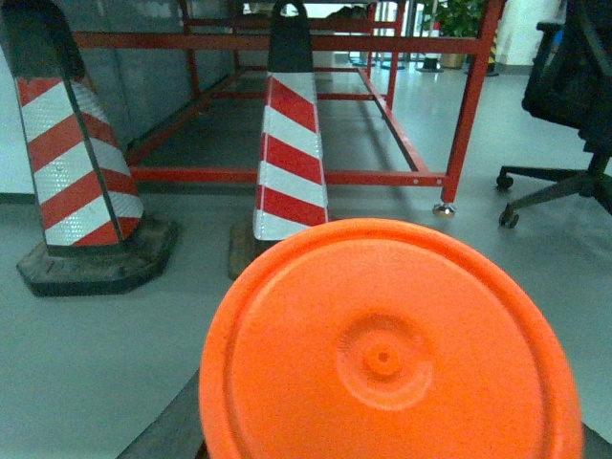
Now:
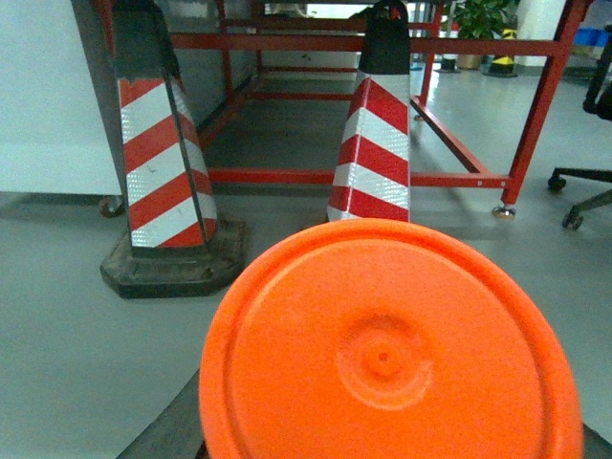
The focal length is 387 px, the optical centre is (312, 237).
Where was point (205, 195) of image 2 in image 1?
[123, 194]
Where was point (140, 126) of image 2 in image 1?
[42, 125]
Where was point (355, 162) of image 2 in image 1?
[264, 160]
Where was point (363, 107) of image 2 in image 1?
[268, 105]
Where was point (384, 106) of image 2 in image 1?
[289, 104]
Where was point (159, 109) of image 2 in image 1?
[60, 108]
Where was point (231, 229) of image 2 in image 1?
[158, 228]
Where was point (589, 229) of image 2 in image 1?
[524, 227]
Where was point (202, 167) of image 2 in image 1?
[119, 166]
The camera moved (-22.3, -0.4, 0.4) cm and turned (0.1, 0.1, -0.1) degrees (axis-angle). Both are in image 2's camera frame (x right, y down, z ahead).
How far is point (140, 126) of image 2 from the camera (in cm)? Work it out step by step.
Match in image 1: (42, 125)
Lens distortion: small
Without the rotation = (42, 125) rotated by (-0.1, -0.1, 0.1) degrees = (41, 125)
Parallax in x = 41 - 140 = -99 px
Pixels from centre = 41 - 312 = -271 px
Depth = (focal length * move right - pixels from centre * move ahead) / parallax = (387 * (-22.3) - (-271) * 0.4) / (-99) = (-8630.1 - (-108.4)) / (-99) = -8521.7 / (-99) = 86.1 cm
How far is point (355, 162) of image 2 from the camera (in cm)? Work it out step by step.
Match in image 1: (264, 160)
Lens distortion: small
Without the rotation = (264, 160) rotated by (-0.1, -0.1, 0.1) degrees = (263, 161)
Parallax in x = 263 - 355 = -92 px
Pixels from centre = 263 - 312 = -49 px
Depth = (focal length * move right - pixels from centre * move ahead) / parallax = (387 * (-22.3) - (-49) * 0.4) / (-92) = (-8630.1 - (-19.6)) / (-92) = -8610.5 / (-92) = 93.6 cm
